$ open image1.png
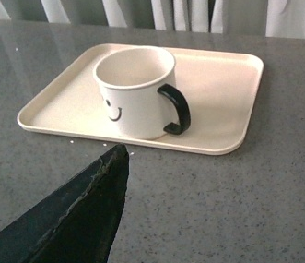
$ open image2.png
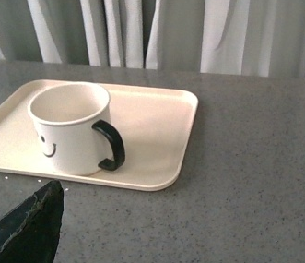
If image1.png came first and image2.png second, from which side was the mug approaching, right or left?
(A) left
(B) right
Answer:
B
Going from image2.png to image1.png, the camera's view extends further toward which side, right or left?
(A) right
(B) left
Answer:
B
